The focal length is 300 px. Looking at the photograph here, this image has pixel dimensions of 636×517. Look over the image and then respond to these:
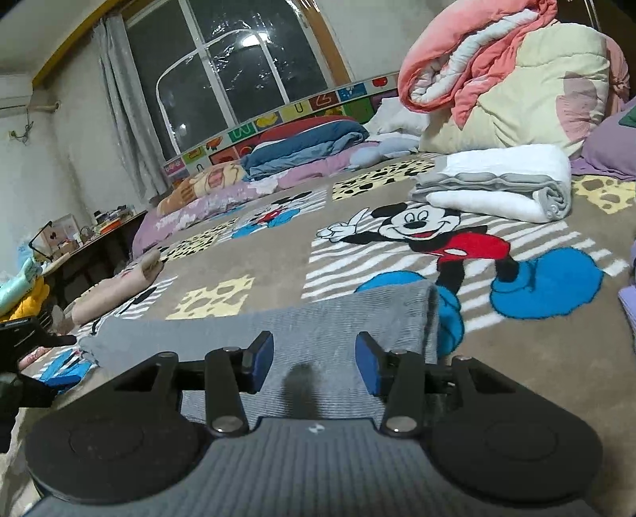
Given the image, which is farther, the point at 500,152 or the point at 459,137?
the point at 459,137

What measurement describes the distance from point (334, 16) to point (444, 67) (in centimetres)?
121.1

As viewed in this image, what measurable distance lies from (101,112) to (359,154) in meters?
1.975

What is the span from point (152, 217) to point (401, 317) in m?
1.757

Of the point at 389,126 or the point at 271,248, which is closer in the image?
the point at 271,248

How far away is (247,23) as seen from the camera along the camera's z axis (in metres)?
1.331

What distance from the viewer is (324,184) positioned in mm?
947

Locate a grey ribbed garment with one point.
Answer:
(318, 330)

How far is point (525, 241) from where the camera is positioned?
228 millimetres

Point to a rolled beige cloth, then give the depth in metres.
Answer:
[115,286], 0.569 metres

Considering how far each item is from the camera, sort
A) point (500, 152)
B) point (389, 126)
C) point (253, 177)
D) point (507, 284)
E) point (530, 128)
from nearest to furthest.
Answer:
point (507, 284), point (500, 152), point (530, 128), point (389, 126), point (253, 177)

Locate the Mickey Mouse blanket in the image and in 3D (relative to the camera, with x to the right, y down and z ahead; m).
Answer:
[517, 350], at (0.117, 0.047, 0.136)

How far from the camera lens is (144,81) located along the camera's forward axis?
147.5 cm

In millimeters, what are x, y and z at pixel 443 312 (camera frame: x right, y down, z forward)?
(93, 31, 197)

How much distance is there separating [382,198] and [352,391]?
451mm

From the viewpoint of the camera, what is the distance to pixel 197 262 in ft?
1.993

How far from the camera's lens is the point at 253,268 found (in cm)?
44.0

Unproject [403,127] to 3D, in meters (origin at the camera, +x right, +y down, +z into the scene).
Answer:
(0.359, -0.568, 1.061)

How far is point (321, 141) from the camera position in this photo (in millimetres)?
1203

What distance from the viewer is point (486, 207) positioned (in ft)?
1.007
